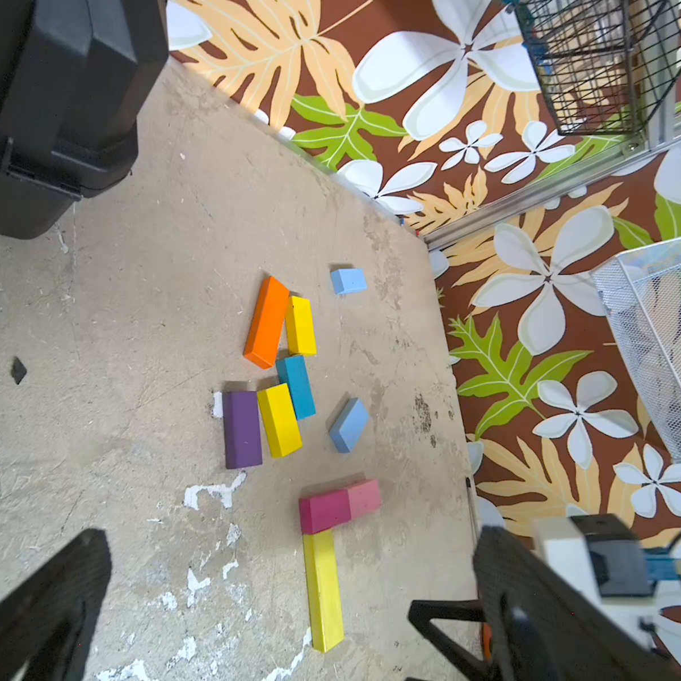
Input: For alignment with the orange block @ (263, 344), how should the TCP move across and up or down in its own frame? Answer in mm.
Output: left by 35 mm / down by 85 mm
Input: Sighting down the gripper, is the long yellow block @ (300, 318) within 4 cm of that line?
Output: no
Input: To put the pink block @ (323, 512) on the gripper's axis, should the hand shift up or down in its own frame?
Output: down
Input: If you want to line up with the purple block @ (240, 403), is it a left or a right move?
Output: left
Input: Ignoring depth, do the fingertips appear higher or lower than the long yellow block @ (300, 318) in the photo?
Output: lower
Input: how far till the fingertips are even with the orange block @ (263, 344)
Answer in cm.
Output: 26.2 cm
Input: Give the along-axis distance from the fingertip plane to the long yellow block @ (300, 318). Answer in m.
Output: 0.317 m
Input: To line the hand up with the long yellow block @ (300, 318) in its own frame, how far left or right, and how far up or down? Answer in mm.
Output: right by 2 mm / down by 84 mm
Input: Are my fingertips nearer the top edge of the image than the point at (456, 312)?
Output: no
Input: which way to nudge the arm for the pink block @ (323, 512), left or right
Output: right
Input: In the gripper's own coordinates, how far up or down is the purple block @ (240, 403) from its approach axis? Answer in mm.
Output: down by 110 mm
